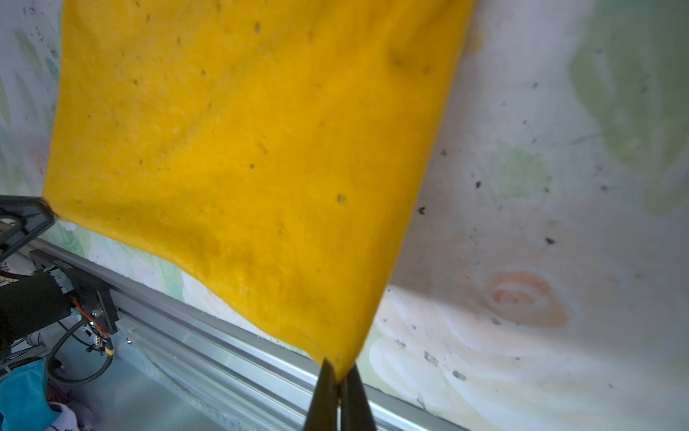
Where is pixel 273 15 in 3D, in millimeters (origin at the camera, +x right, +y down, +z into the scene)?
(-27, -71, 97)

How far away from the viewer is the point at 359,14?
8.8 cm

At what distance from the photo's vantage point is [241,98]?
4.31 inches

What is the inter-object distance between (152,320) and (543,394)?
0.34 m

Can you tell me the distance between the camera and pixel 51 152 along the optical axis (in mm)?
194

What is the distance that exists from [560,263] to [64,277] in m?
0.49

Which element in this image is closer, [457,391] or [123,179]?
[457,391]

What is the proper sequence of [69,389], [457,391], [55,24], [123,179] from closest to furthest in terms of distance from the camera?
[457,391], [123,179], [55,24], [69,389]

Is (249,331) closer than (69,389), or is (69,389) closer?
(249,331)

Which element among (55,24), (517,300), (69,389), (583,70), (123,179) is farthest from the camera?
(69,389)

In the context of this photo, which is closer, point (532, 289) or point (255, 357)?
point (532, 289)

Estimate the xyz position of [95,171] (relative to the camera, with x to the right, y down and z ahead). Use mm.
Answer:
(-180, -29, 174)

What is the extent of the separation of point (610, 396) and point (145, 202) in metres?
0.26

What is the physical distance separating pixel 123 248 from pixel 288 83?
25.6 cm

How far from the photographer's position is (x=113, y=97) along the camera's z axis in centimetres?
15.0

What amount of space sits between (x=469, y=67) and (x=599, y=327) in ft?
0.34

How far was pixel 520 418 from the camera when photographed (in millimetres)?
116

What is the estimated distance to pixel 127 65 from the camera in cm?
13.9

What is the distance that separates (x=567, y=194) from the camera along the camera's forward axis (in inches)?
3.49

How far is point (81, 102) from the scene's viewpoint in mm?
166

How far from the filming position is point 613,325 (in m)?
0.09

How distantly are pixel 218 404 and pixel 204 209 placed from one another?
0.22 m

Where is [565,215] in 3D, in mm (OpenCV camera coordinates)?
(80, 0, 90)
